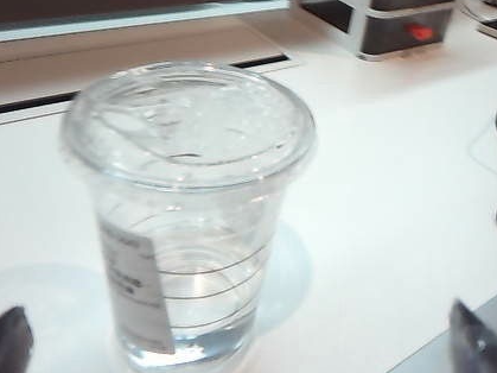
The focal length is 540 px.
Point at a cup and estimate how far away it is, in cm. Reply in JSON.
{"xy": [185, 208], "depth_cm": 18.1}
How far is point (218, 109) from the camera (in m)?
0.214
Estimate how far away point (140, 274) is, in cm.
20.1
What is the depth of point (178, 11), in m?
0.651
